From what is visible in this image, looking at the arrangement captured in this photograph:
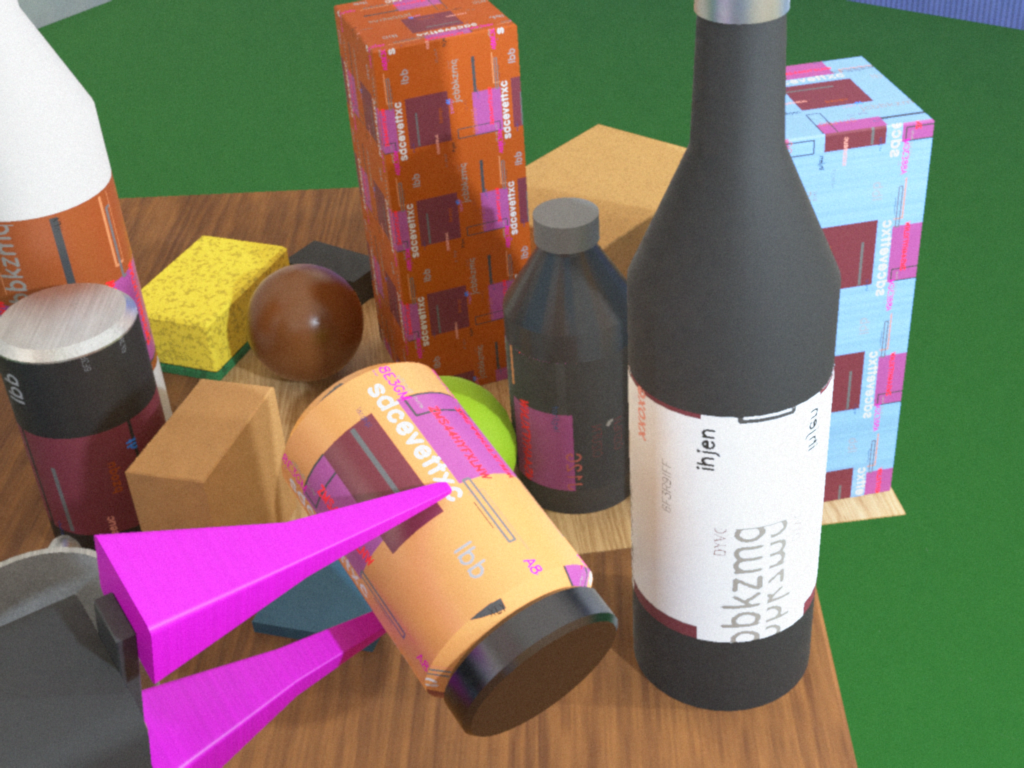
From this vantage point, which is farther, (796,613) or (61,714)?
(796,613)

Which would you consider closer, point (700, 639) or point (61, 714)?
point (61, 714)

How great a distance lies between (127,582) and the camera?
369mm

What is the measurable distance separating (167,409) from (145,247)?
220 mm

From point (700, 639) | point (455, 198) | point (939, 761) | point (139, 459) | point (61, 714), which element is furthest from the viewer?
point (939, 761)

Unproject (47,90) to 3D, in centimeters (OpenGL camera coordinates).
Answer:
(-21.5, 13.6, -63.1)

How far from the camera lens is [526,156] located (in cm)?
317.0

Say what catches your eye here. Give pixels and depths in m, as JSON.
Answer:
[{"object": "can", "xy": [81, 402], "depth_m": 0.612}]

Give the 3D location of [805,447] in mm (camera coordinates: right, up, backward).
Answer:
(107, -23, -497)

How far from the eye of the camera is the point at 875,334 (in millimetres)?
616

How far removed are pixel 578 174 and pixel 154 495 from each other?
384 millimetres

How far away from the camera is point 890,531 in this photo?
79.58 inches

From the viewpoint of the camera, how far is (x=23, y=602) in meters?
0.548

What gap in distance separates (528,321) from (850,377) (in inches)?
5.92

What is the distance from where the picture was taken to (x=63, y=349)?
0.599 meters

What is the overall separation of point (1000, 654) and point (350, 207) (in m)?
1.234

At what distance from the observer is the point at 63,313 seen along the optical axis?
0.624m

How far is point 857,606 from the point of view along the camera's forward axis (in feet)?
6.226
